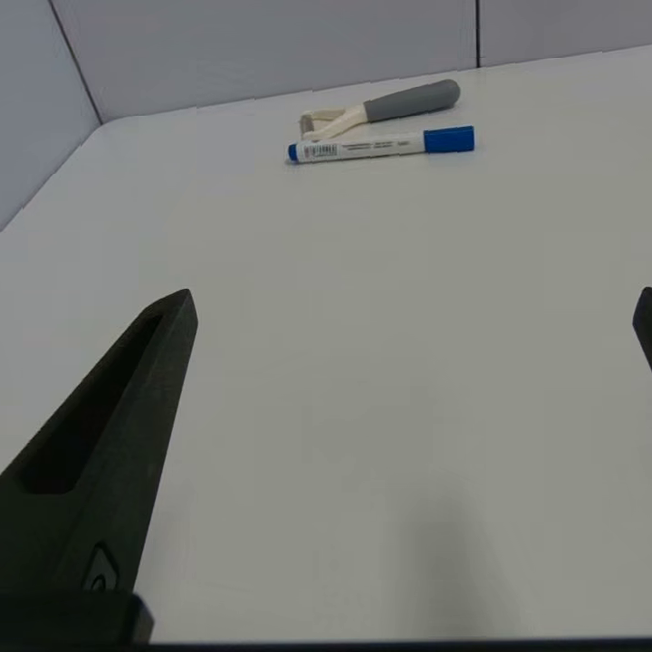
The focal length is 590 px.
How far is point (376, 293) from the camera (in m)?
0.325
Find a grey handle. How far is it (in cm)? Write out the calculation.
Location: (425, 98)
Opposite edges: (365, 113), (459, 90)
Size in pixels = √((459 - 365)² + (113 - 90)²) = 97 px
True size ≈ 8.5 cm
Distance from the camera = focal length · true size / size in pixels = 590 · 8.5 / 97 = 51.7 cm
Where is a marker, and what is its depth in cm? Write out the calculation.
Location: (453, 139)
Opposite edges: (288, 151), (474, 137)
Size in pixels = √((474 - 288)² + (151 - 137)²) = 187 px
True size ≈ 14.6 cm
Distance from the camera = focal length · true size / size in pixels = 590 · 14.6 / 187 = 46.1 cm
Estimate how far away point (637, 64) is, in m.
0.554
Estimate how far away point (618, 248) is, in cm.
32.8
